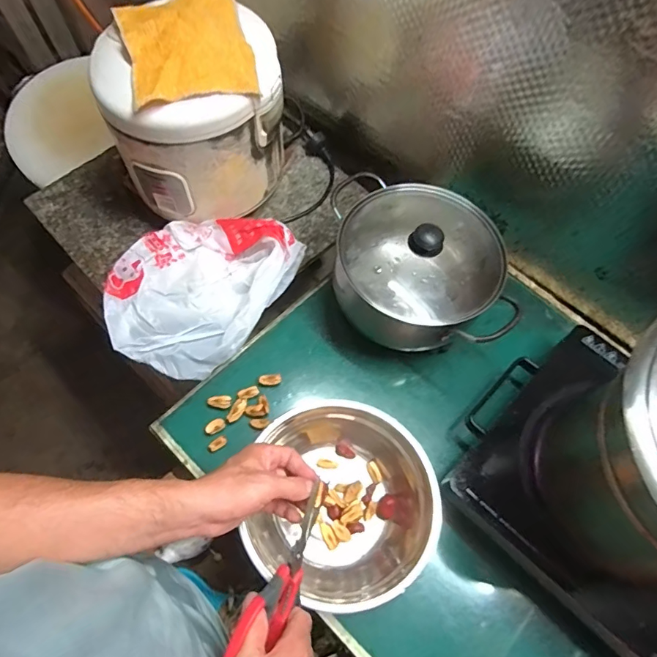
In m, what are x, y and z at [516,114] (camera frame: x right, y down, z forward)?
(0.240, -0.274, 0.634)

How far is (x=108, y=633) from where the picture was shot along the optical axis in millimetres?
274

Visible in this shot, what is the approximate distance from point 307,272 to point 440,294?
1.453 feet

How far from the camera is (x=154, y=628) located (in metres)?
0.321

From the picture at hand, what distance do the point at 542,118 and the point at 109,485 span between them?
65.6cm

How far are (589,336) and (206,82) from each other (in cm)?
61.5

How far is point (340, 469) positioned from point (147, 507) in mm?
278

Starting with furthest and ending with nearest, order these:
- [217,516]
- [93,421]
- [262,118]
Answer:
[93,421], [262,118], [217,516]

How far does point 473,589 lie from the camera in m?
0.547

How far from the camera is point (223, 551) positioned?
2.209 feet

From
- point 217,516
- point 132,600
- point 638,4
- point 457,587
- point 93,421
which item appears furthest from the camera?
point 93,421

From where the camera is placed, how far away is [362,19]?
2.341ft

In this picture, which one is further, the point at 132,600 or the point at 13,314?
the point at 13,314

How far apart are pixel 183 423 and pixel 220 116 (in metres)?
0.413

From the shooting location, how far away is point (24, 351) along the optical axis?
1534mm

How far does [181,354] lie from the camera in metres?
0.653

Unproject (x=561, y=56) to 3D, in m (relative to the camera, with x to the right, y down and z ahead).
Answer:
(0.258, -0.302, 0.557)

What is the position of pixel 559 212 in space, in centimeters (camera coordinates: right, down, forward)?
(32.6, -16.1, 68.9)

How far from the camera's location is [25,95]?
0.963m

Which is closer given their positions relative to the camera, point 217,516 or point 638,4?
point 217,516

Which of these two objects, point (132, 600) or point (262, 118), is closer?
point (132, 600)

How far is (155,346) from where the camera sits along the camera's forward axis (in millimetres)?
667

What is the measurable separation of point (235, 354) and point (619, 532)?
1.704 ft
